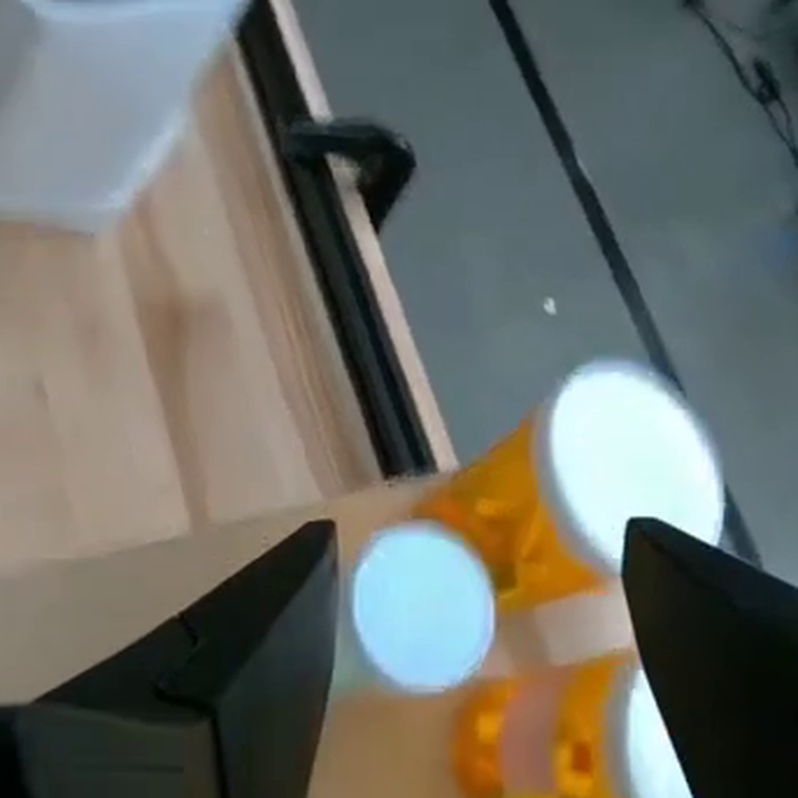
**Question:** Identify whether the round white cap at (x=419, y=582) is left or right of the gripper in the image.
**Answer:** Easy: left.

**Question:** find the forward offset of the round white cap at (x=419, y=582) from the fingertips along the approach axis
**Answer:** 0.4 in in the pointing direction.

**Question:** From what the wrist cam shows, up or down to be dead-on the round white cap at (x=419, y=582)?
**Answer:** Direction: down.

